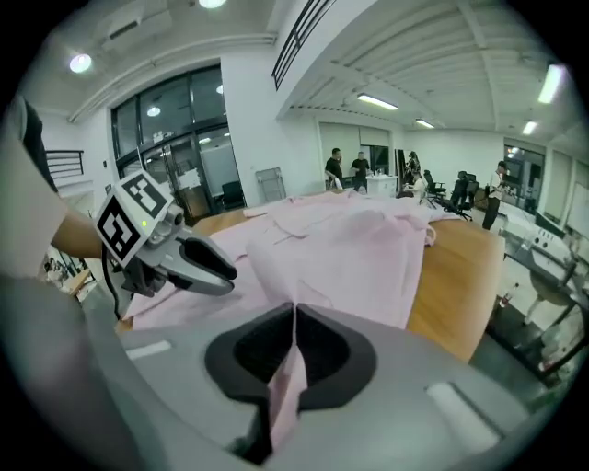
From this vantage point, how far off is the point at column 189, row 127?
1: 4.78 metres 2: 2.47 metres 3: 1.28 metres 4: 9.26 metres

2

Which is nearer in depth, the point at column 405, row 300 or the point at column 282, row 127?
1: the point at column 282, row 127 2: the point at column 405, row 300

2

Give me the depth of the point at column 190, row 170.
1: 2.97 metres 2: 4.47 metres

1

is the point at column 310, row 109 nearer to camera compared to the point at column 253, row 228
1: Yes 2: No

2

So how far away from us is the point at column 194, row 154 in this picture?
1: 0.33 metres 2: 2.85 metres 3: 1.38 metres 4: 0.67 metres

2

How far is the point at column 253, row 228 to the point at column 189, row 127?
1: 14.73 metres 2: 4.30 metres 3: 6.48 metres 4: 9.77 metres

2

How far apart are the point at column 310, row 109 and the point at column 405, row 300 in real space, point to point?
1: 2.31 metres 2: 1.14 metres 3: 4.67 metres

3

